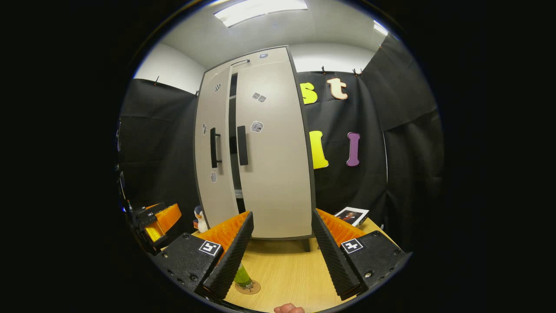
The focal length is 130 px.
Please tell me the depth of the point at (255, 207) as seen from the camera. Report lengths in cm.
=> Maybe 41.9 centimetres.
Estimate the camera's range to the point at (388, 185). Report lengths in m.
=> The depth is 0.788 metres.
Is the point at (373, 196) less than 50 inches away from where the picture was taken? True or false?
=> true
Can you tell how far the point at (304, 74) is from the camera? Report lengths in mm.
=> Somewhere near 809 millimetres.
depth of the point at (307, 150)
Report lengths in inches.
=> That's 15.2 inches.
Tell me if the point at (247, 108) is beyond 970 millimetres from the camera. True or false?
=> false
